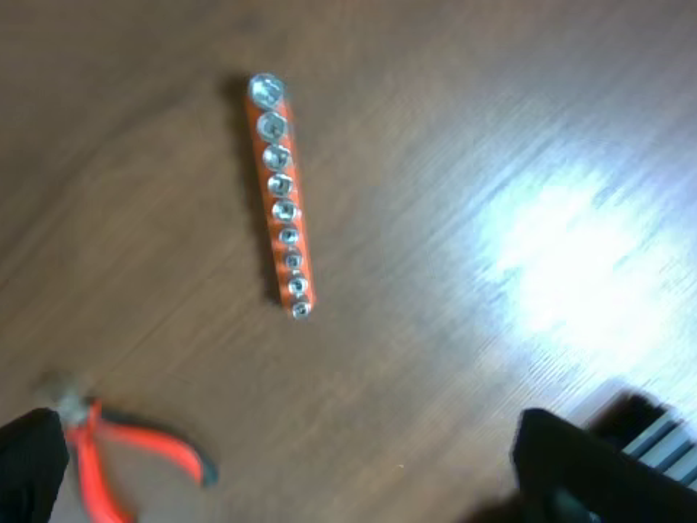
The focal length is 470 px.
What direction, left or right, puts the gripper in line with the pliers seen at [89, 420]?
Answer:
I'd say left.
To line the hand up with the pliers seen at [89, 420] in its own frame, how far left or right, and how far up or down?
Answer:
It's 4.2 inches left and 4.6 inches down in the gripper's frame.
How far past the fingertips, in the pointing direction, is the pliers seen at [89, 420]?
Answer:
Around 5.0 inches forward.
